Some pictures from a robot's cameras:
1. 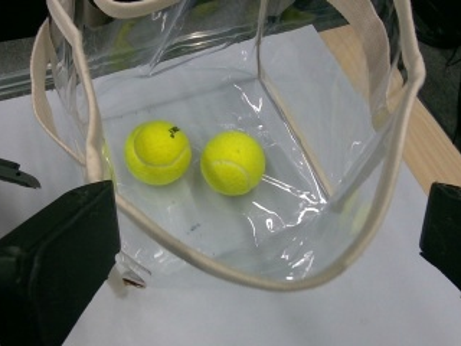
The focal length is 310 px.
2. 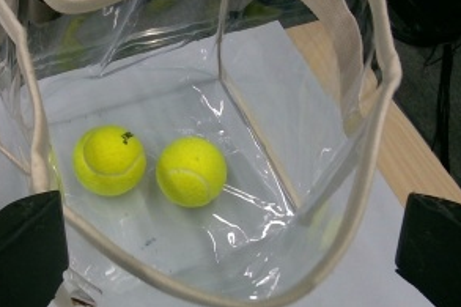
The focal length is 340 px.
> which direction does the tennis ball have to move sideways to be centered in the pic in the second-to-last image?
right
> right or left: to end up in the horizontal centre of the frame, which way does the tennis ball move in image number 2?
right
